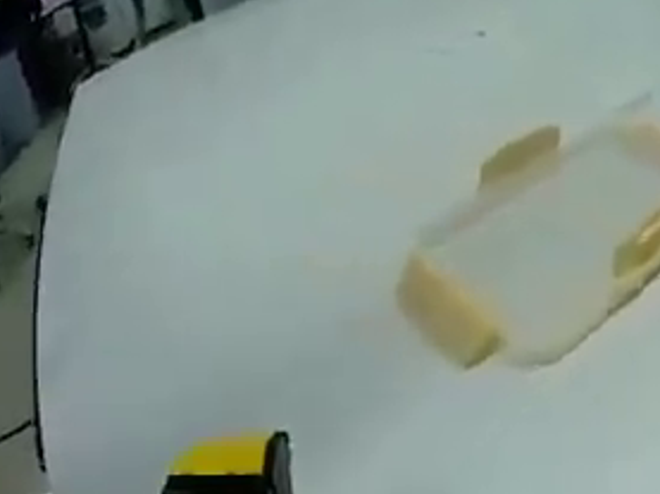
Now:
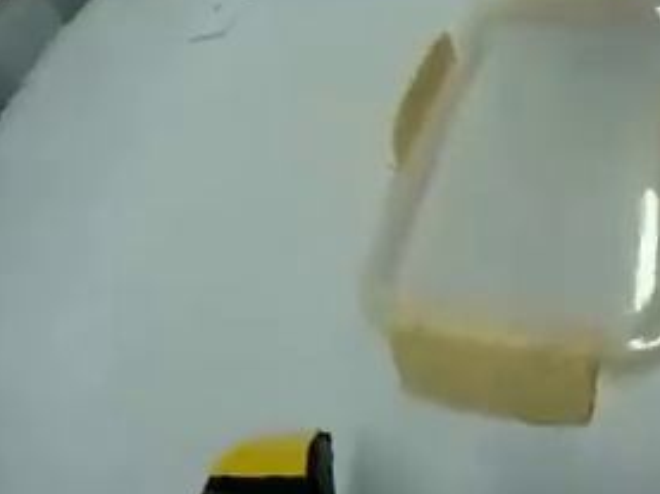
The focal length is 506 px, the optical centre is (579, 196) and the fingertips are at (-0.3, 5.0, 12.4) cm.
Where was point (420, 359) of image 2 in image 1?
[410, 280]
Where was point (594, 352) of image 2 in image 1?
[500, 333]
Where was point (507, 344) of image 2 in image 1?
[460, 303]
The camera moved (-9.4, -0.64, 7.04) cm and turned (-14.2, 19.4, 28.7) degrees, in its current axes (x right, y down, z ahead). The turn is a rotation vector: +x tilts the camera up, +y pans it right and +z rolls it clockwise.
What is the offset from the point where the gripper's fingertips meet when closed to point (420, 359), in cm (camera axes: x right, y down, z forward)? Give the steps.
Match in image 1: (410, 280)
Lens distortion: significant, but it mostly cancels in the depth
Corrected for the turn = (410, 280) rotated by (14.2, -19.4, -28.7) degrees = (247, 289)
Shift in x = 247 − 420 = -173 px
Pixels from centre = 247 − 579 = -332 px
Depth = (focal length × move right − pixels from centre × move ahead) ÷ shift = (506 × (-9.4) − (-332) × 7.04) ÷ (-173) = (-4756.4 − (-2337.28)) ÷ (-173) = -2419.12 ÷ (-173) = 14.0 cm
Right of the camera ≈ -4.7 cm
Down from the camera ≈ 4.8 cm
Offset = (right, down, depth) − fingertips = (-4.7, 4.8, 14.0) − (-0.3, 5.0, 12.4) = (-4.4, -0.2, 1.6) cm
Would closing now pinch that exact spot? no
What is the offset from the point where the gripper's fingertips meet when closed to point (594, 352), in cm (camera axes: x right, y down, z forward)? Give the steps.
Match in image 1: (500, 333)
Lens distortion: small
Corrected for the turn = (500, 333) rotated by (14.2, -19.4, -28.7) degrees = (374, 281)
Shift in x = 374 − 594 = -220 px
Pixels from centre = 374 − 579 = -205 px
Depth = (focal length × move right − pixels from centre × move ahead) ÷ shift = (506 × (-9.4) − (-205) × 7.04) ÷ (-220) = (-4756.4 − (-1443.2)) ÷ (-220) = -3313.2 ÷ (-220) = 15.1 cm
Right of the camera ≈ 0.5 cm
Down from the camera ≈ 4.8 cm
Offset = (right, down, depth) − fingertips = (0.5, 4.8, 15.1) − (-0.3, 5.0, 12.4) = (0.8, -0.2, 2.7) cm
Would closing now pinch that exact spot? no
